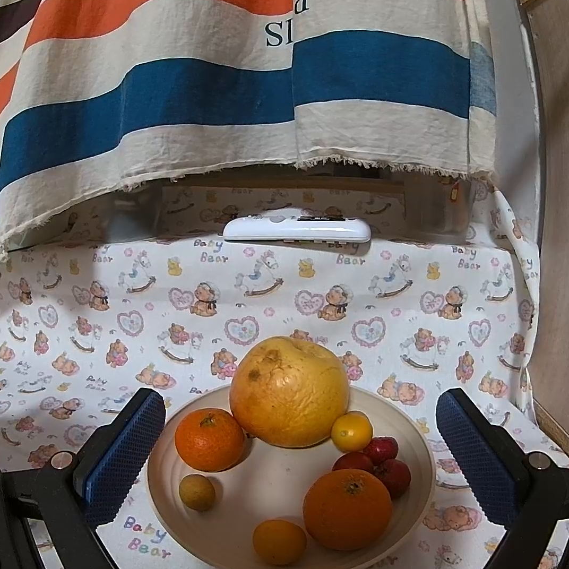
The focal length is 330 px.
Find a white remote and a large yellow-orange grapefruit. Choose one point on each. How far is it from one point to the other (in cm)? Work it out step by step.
White remote: at (297, 229), depth ≈ 29.6 cm
Large yellow-orange grapefruit: at (289, 391), depth ≈ 20.6 cm
Gap across the image ≈ 12.4 cm
Depth gap = 29.6 - 20.6 = 9.0 cm
Straight-line distance = √(gap across the image² + depth gap²) = √(12.4² + 9.0²) = 15.3 cm
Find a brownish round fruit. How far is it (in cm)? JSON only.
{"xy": [197, 492], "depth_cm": 16.7}
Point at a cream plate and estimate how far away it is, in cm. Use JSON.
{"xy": [414, 463], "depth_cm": 19.9}
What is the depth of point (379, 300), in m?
0.33
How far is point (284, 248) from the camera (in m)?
0.31
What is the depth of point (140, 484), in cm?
18.5
